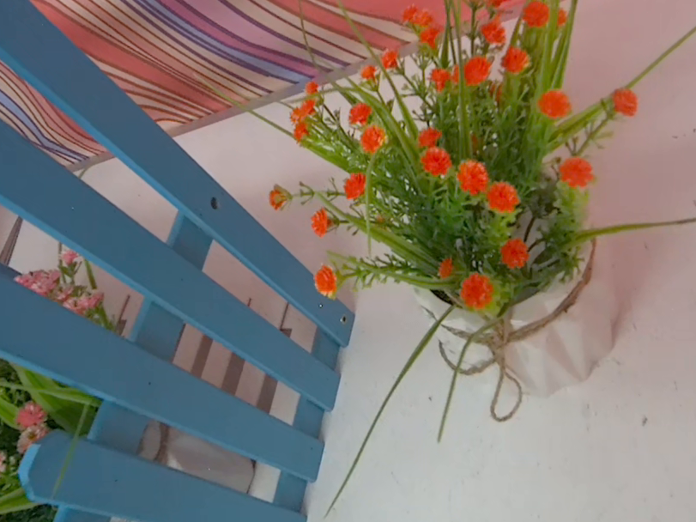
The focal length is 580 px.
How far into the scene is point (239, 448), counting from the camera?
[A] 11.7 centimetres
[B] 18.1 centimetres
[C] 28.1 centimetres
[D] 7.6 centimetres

[C] 28.1 centimetres

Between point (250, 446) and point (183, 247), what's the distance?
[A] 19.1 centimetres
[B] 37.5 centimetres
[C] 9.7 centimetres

[C] 9.7 centimetres

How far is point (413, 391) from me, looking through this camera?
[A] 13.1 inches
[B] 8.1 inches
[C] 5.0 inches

[A] 13.1 inches

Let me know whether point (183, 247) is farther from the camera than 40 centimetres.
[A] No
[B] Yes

[A] No

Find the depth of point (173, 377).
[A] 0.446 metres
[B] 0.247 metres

[B] 0.247 metres

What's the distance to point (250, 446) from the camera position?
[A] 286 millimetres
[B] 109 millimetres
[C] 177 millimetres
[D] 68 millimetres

[A] 286 millimetres

